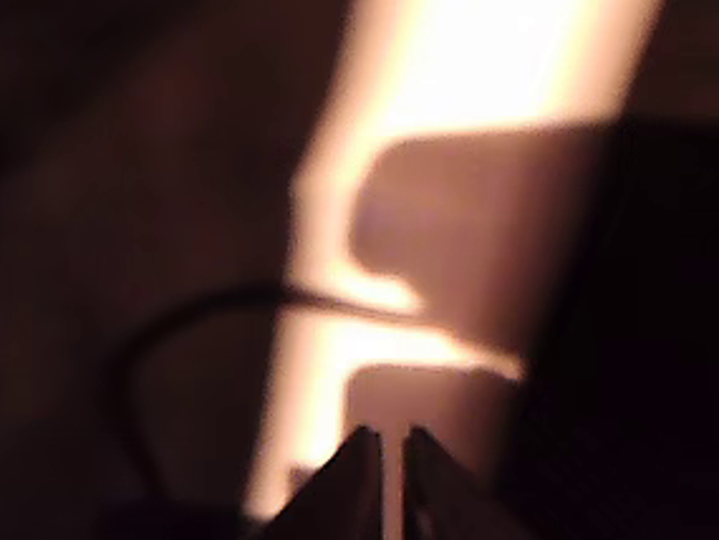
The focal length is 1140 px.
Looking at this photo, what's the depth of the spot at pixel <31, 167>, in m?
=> 0.254
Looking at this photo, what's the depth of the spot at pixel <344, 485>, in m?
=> 0.112
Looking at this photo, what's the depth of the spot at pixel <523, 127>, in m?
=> 0.216
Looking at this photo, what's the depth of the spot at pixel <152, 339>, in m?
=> 0.237
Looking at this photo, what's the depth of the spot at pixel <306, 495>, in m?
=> 0.111
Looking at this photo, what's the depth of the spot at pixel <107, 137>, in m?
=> 0.248
